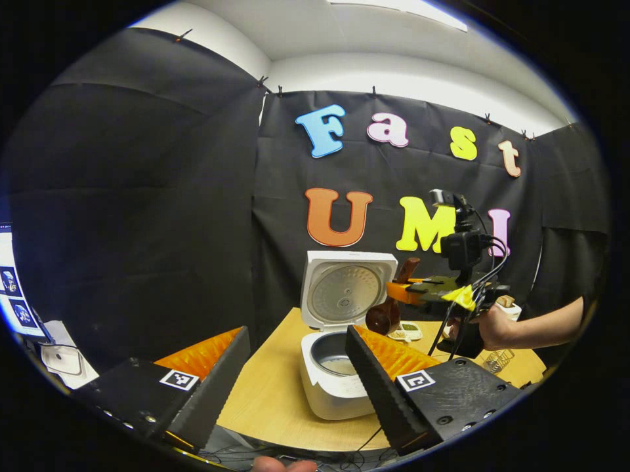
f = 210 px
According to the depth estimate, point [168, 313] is 581mm from the camera.
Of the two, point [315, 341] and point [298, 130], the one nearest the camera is point [315, 341].
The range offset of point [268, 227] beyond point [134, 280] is 510mm.
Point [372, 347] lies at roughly 109mm from the camera.
